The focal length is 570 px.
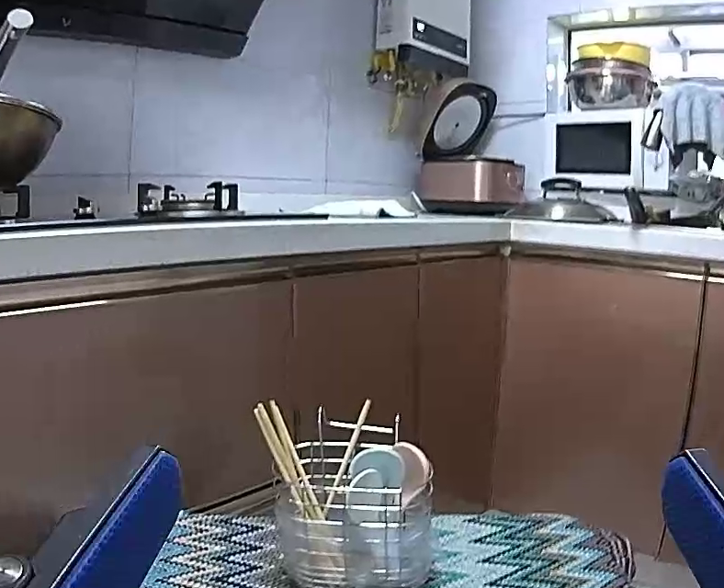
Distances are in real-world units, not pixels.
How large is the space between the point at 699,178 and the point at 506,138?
0.684 meters

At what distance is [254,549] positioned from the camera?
0.570m

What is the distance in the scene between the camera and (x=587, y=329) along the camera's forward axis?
43.92 inches

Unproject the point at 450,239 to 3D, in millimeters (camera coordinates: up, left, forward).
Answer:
(103, -167, 1058)

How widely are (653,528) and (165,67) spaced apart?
149.7 centimetres

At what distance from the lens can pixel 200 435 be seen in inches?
28.31

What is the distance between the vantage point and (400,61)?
62.72 inches

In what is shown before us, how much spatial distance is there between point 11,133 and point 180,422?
44.8cm

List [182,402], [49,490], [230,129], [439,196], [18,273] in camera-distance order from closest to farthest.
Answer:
[18,273] → [49,490] → [182,402] → [230,129] → [439,196]

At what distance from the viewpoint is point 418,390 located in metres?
1.056

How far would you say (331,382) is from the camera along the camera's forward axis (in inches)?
34.88

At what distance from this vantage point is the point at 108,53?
1070 mm

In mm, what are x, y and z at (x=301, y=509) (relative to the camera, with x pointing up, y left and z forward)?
(-201, 59, 504)

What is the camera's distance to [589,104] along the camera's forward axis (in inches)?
62.14

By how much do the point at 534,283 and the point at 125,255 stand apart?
87.3 centimetres

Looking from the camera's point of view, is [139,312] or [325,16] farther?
[325,16]

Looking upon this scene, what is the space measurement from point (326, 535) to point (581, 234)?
2.807 ft

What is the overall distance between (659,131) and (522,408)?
0.753m

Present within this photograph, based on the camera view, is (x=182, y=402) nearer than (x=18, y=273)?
No

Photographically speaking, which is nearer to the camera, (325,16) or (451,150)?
(325,16)

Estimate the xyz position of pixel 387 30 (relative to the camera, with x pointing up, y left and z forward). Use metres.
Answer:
(0.788, -0.062, 1.574)

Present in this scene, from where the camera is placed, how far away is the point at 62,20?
3.021 feet

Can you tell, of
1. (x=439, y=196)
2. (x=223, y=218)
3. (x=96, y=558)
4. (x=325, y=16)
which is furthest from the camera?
(x=439, y=196)
